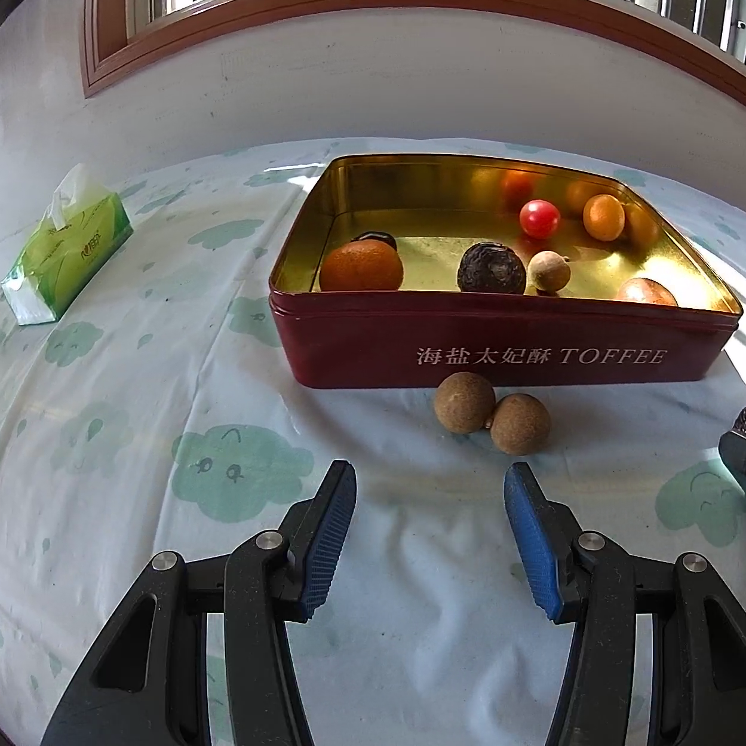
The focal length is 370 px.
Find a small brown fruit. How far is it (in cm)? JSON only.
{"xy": [464, 399], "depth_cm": 13.5}
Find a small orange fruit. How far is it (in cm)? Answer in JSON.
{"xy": [368, 264], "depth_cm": 16.6}
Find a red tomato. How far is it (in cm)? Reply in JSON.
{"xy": [537, 216], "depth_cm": 23.8}
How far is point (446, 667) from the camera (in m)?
0.090
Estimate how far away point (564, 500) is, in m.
0.130
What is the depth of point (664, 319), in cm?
13.6
